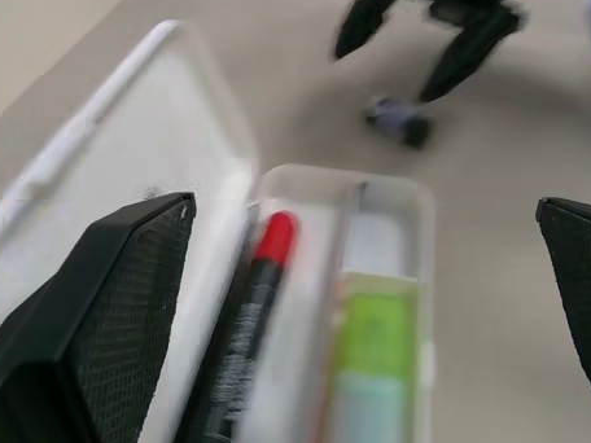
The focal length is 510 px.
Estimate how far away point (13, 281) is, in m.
0.138
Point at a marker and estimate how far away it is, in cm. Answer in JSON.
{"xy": [214, 408], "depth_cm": 18.1}
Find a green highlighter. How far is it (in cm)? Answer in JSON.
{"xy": [376, 350], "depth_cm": 18.7}
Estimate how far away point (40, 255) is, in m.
0.146
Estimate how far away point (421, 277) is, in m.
0.223
